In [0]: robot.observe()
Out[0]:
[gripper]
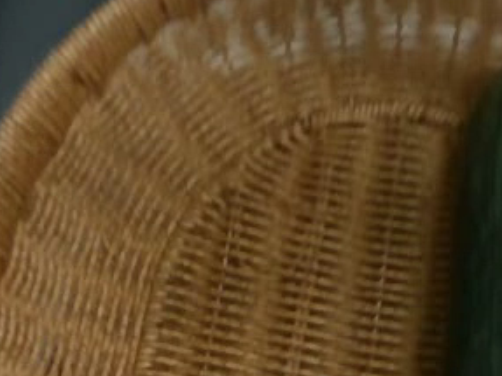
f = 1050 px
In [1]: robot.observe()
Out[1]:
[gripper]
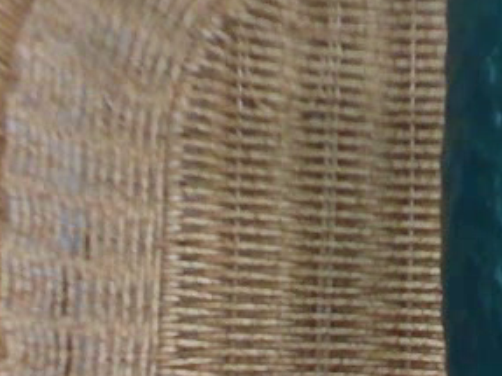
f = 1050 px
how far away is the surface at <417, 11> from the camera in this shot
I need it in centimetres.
The depth is 36.6 cm.

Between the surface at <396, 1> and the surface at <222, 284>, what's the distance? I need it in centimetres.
roughly 11.5 cm

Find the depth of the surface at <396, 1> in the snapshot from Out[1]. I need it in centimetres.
The camera is 36.9 cm from the surface at <396, 1> in the snapshot from Out[1].

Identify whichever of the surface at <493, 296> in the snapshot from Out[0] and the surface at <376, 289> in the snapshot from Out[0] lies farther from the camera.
I'd go with the surface at <376, 289> in the snapshot from Out[0].

